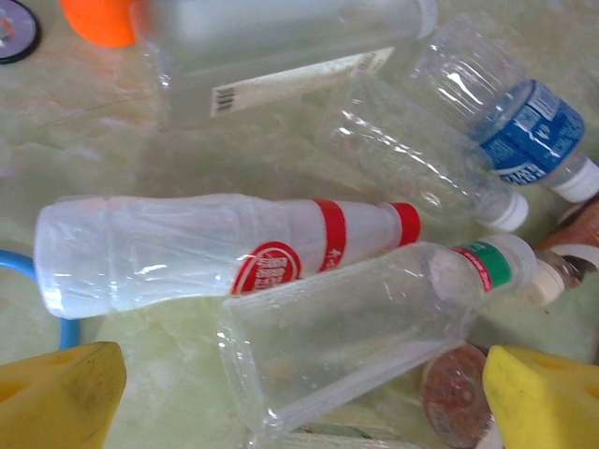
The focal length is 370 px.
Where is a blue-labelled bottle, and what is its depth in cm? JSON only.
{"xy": [529, 131], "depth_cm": 23.9}
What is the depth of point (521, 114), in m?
0.24
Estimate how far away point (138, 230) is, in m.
0.16
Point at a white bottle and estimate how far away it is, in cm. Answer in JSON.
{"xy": [187, 253], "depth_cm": 16.8}
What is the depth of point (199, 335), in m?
0.21
